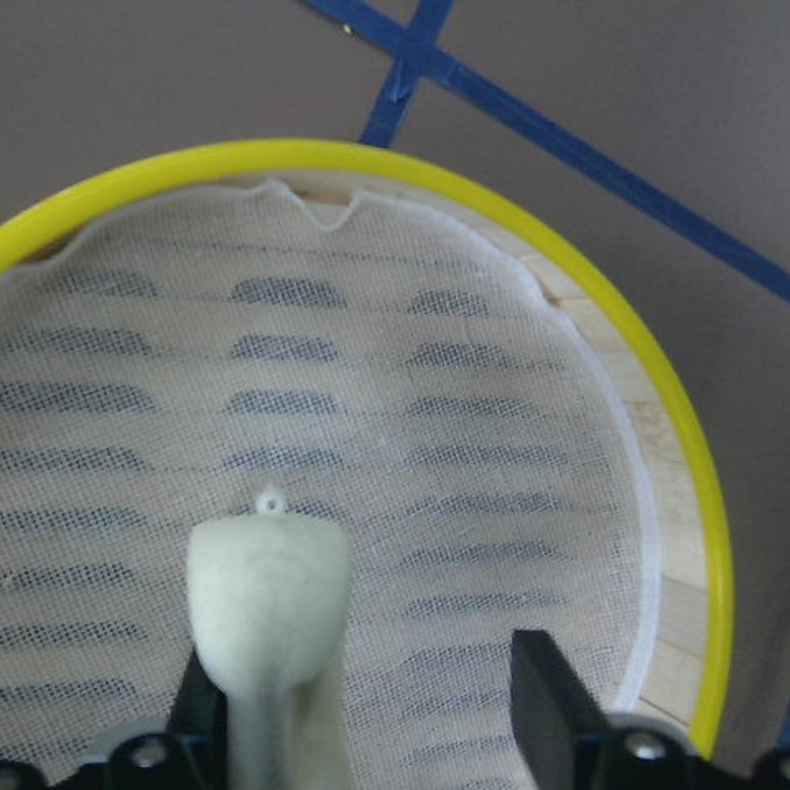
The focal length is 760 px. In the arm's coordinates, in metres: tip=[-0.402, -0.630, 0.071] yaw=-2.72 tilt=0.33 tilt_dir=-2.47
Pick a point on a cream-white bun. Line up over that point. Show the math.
Cream-white bun: pixel (267, 611)
Where the gripper would land: (282, 587)
Gap right in the image ≈ -0.025 m
Gap up in the image ≈ 0.020 m (measured in the arm's xy plane; from this camera angle, the point appears below the landing spot)
Image right, in the arm's axes = (cos(yaw), sin(yaw)) = (cos(-2.72), sin(-2.72)) = (-0.912, -0.409)
Image up, in the arm's axes = (-sin(yaw), cos(yaw)) = (0.409, -0.912)
Move = gap right × image right + gap up × image up = -0.025 × (-0.912, -0.409) + 0.020 × (0.409, -0.912) = (0.031, -0.008) m
Target = tip + move = (-0.402, -0.630) + (0.031, -0.008) = (-0.371, -0.638) m
Length of the move = √(0.031² + (-0.008)²) = 0.032 m
Lined up to begin with (within 0.02 m)? 0.032 ≥ 0.02, so no
